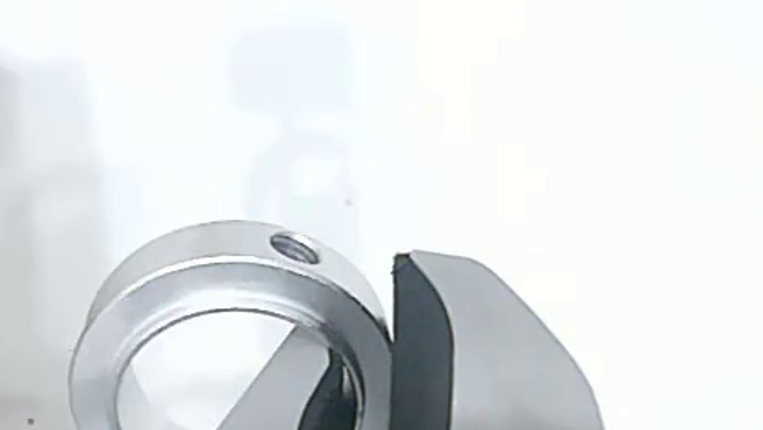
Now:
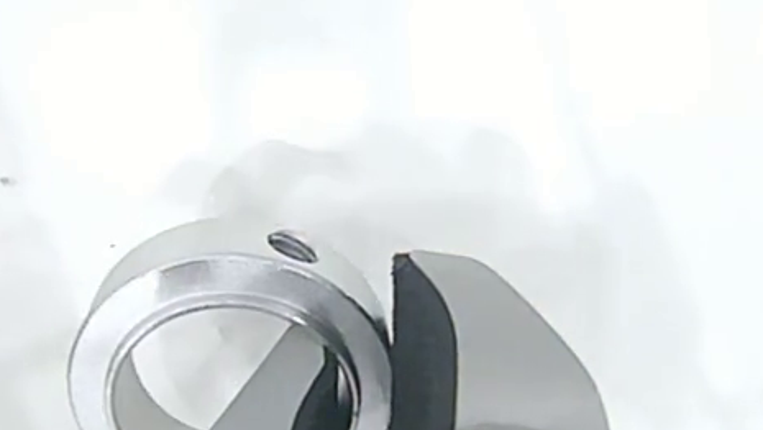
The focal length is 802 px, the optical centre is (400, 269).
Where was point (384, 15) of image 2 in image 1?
[542, 137]
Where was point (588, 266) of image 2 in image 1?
[625, 266]
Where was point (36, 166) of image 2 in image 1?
[364, 190]
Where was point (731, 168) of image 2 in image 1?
[691, 222]
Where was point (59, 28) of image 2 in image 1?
[394, 126]
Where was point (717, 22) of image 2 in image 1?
[684, 155]
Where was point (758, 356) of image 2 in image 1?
[707, 323]
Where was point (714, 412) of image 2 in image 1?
[686, 355]
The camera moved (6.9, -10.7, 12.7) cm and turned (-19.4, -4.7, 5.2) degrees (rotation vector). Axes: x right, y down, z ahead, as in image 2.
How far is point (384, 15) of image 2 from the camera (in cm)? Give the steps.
Same point in image 1: (542, 137)
Lens distortion: small
Without the rotation = (542, 137) rotated by (19.4, 4.7, -5.2) degrees = (607, -195)
Disparity in x = 607 − 384 = 223 px
Pixels from centre = 607 − 400 = 207 px
Depth = (focal length × move right − pixels from centre × move ahead) / disparity = (802 × 6.9 − 207 × 12.7) / 223 = (5533.8 − 2628.9) / 223 = 2904.9 / 223 = 13.0 cm
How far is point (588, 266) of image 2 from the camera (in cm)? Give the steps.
Same point in image 1: (625, 266)
Lens distortion: small
Without the rotation = (625, 266) rotated by (19.4, 4.7, -5.2) degrees = (702, -47)
Disparity in y = -47 − 266 = -313 px
Pixels from centre = -47 − 269 = -316 px
Depth = (focal length × move down − pixels from centre × move ahead) / disparity = (802 × (-10.7) − (-316) × 12.7) / (-313) = (-8581.4 − (-4013.2)) / (-313) = -4568.2 / (-313) = 14.6 cm
